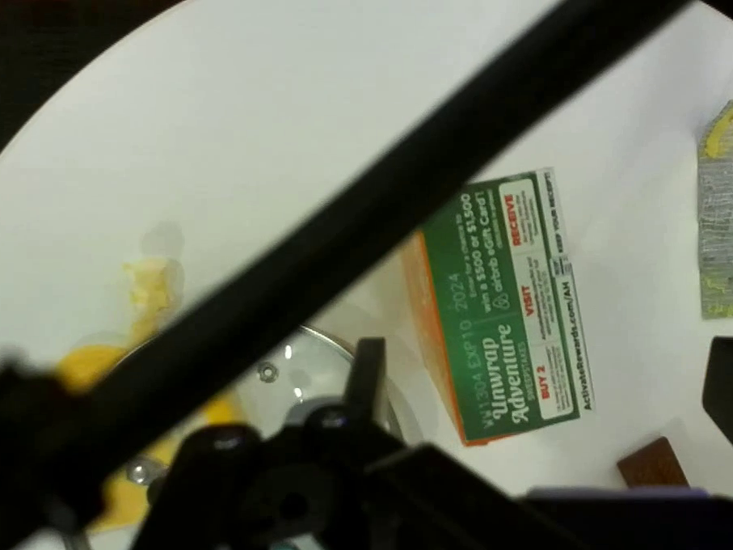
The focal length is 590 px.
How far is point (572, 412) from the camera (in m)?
0.216
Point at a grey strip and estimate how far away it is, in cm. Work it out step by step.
Position in the image: (721, 218)
Endpoints: (717, 318), (726, 102)
Apparent size = sqrt((726 - 717)**2 + (318 - 102)**2) = 216 px
True size ~ 12.1 cm
Distance from the camera = focal length * true size / apparent size = 590 * 12.1 / 216 = 33.1 cm
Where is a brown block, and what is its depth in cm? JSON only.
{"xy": [651, 466], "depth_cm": 35.0}
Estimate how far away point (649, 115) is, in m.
0.329
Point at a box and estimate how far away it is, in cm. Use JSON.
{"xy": [511, 315], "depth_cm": 20.9}
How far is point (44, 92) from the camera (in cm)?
96.7
